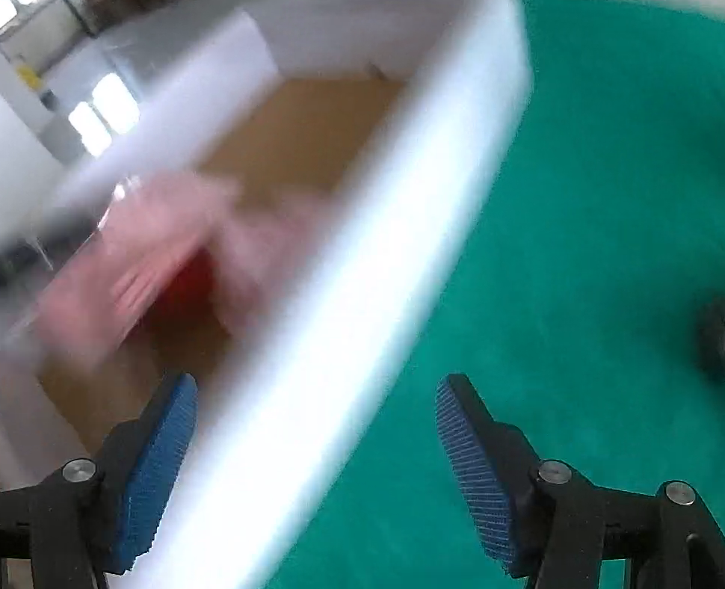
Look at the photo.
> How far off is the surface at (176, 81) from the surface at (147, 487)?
I get 51.8 cm.
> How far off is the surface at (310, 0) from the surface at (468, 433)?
I get 48.0 cm.
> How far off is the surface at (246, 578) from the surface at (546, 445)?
I get 17.3 cm.
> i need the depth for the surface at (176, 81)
It's about 47.1 cm away.
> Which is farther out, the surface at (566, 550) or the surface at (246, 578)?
I think the surface at (246, 578).
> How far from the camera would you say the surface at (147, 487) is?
7.8 cm.
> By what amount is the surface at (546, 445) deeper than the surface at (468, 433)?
12.3 cm more distance.
